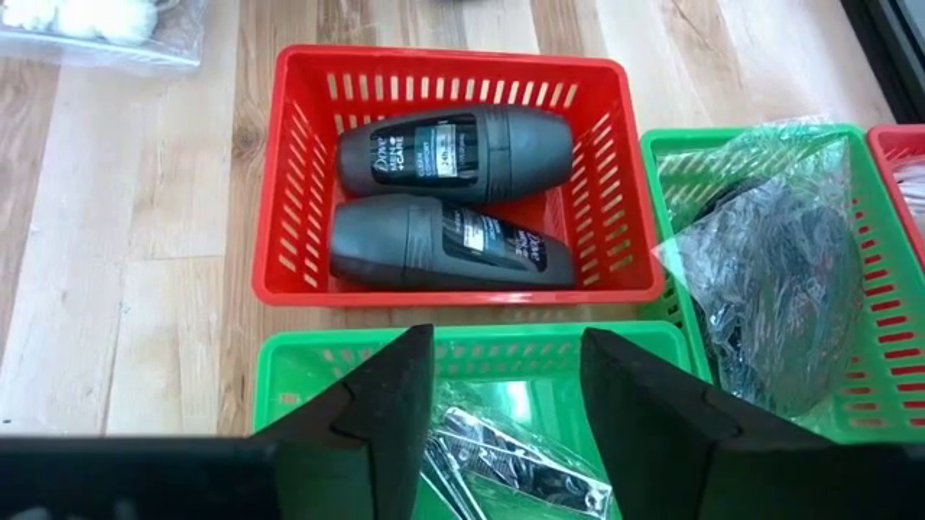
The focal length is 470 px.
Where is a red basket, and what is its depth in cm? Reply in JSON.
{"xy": [344, 87], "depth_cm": 21.4}
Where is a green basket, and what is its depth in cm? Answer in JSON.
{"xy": [878, 410], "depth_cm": 21.0}
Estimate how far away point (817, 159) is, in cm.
18.8
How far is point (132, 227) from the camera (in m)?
0.22
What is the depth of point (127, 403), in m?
0.20
